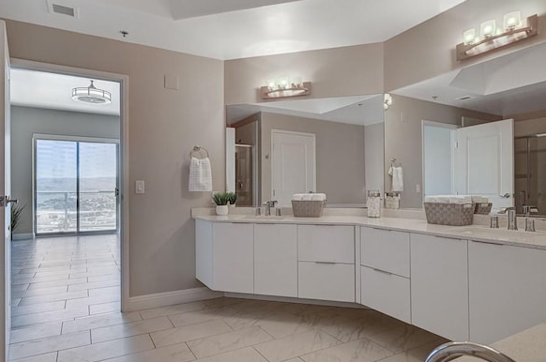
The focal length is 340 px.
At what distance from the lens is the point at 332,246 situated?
8.63 ft

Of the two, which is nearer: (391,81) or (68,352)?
(68,352)

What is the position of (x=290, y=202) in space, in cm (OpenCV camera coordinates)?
(17, 21, 327)

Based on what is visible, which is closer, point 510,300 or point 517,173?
point 510,300

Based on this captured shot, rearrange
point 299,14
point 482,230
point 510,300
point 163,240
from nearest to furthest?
point 510,300 → point 482,230 → point 299,14 → point 163,240

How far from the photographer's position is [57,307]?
9.87ft

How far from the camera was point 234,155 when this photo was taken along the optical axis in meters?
3.41

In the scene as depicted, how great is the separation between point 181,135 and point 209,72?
71cm

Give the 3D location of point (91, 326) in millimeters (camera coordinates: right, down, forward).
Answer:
(-1426, 1146, 2601)

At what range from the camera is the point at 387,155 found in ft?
9.95

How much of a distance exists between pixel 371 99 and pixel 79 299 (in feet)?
11.1

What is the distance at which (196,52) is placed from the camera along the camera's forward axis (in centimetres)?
324

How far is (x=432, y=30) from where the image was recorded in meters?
2.69

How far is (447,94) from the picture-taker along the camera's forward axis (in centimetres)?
263

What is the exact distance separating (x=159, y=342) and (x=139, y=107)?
77.9 inches

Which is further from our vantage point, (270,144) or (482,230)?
(270,144)

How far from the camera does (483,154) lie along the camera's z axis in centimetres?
239

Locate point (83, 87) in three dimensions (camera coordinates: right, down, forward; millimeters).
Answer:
(-2918, -1439, 5186)

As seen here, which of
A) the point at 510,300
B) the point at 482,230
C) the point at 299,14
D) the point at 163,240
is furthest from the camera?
the point at 163,240

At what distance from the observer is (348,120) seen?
3219 mm

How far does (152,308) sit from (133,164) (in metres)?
1.30

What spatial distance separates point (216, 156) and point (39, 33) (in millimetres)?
1731

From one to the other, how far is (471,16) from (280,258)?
2271mm
